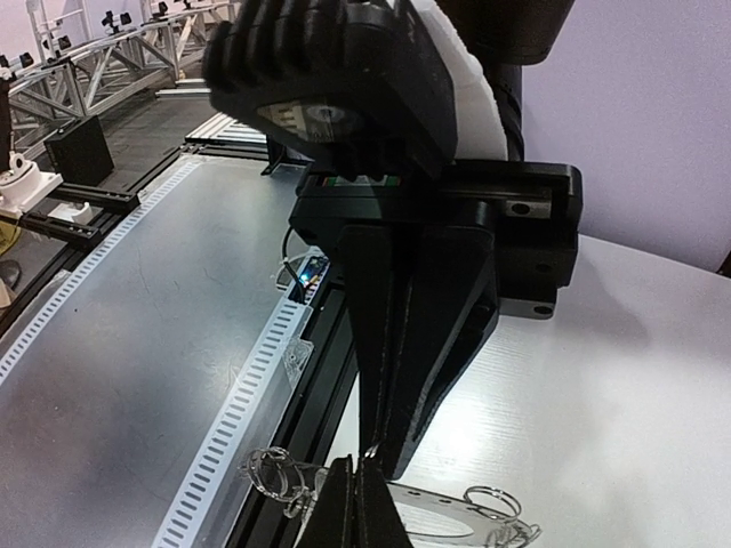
In camera coordinates, the surface at 486,266 has a depth of 10.5 cm.
The depth gap between the surface at 402,131 and the farther surface at 284,408 is 32.9 cm.
Measured in 3D, the distance from the surface at 284,408 to the surface at 656,306 is 57.8 cm.
